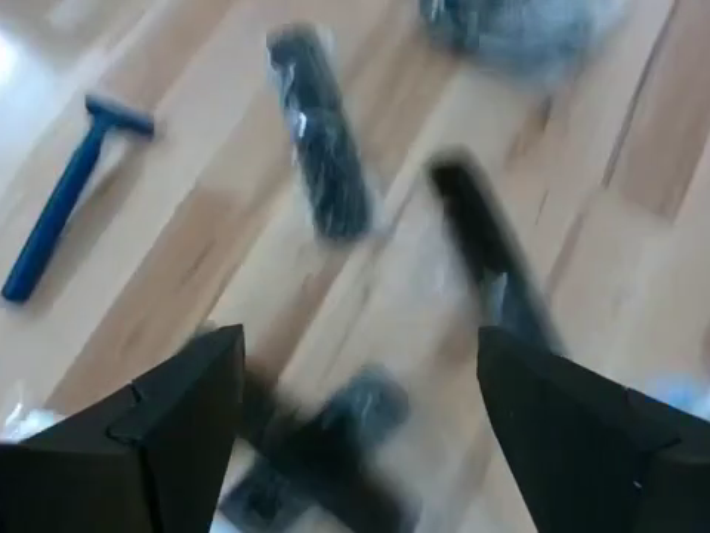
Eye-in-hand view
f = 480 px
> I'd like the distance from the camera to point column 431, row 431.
about 21.2 centimeters
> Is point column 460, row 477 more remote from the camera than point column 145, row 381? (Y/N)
Y
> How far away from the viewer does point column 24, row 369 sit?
about 21.1 centimeters
